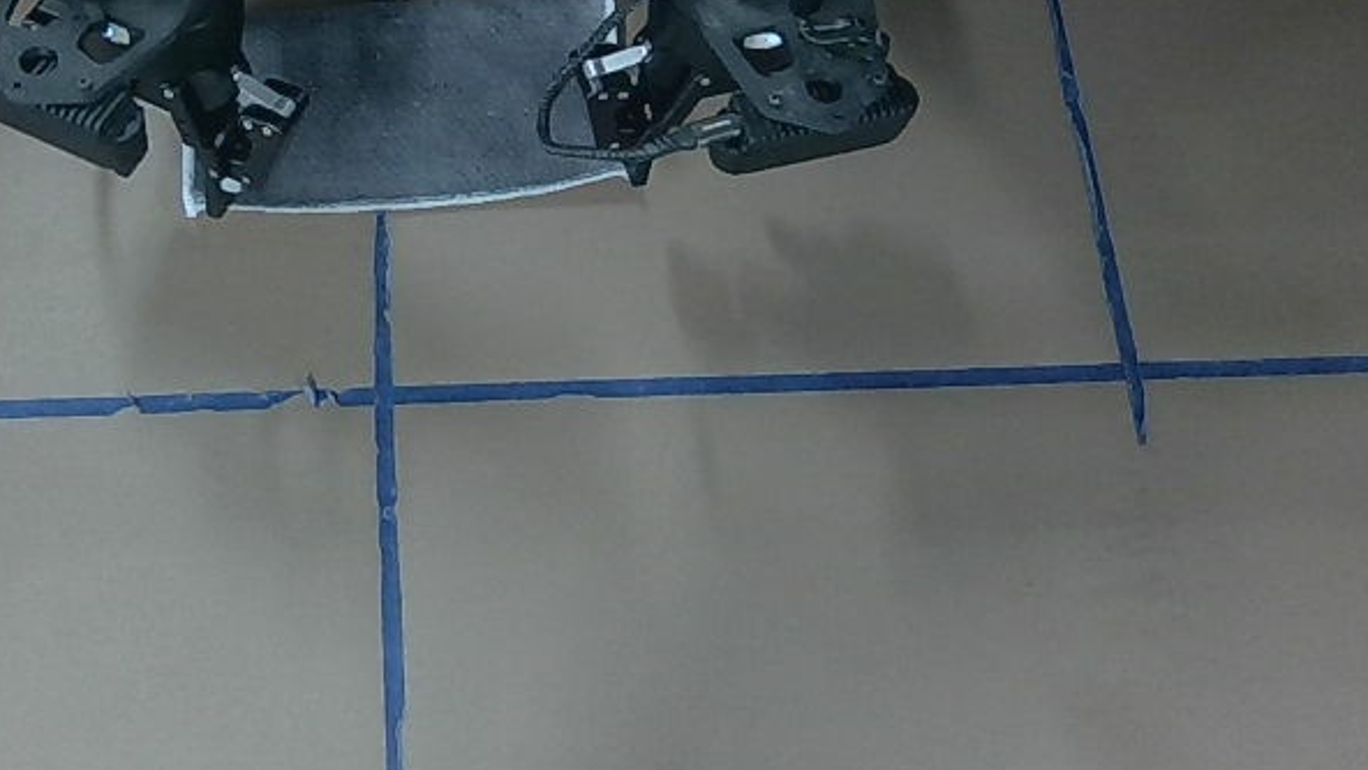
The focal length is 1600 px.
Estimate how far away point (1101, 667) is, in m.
0.79
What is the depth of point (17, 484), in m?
0.81
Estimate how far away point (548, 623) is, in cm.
78.8
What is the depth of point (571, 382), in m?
0.84
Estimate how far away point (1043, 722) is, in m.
0.78
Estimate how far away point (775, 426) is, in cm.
83.7
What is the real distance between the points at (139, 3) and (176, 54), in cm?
3.0
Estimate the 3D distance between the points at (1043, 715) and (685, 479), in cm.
20.6
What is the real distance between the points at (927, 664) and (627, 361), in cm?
21.2
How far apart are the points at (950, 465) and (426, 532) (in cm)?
27.5
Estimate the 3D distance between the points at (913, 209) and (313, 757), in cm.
43.1
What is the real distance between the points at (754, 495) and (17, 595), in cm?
37.2
